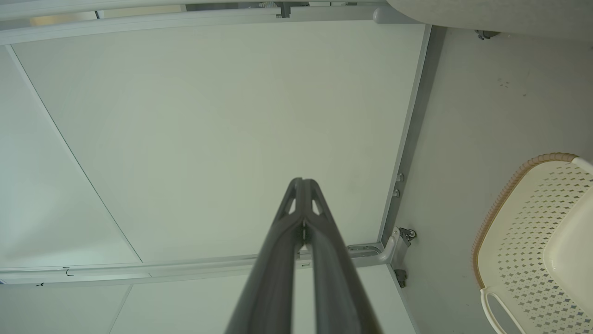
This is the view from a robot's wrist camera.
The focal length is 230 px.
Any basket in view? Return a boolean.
true
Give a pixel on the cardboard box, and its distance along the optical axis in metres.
I don't see a cardboard box.
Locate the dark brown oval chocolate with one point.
I can't see the dark brown oval chocolate here.
